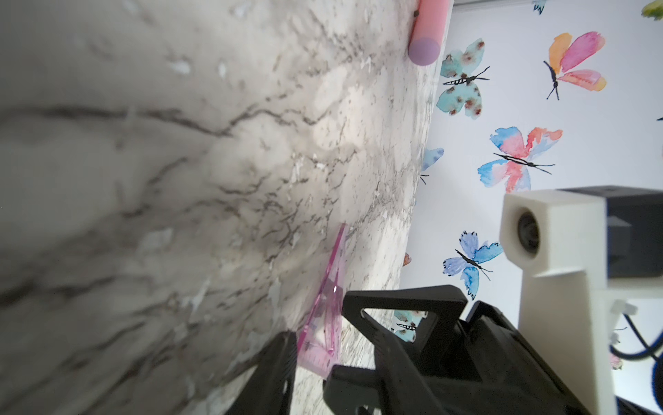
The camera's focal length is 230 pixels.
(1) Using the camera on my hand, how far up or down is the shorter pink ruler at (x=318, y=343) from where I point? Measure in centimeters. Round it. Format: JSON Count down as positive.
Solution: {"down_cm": 4}
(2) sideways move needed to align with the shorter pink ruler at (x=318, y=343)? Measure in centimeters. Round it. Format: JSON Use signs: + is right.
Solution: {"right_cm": -1}
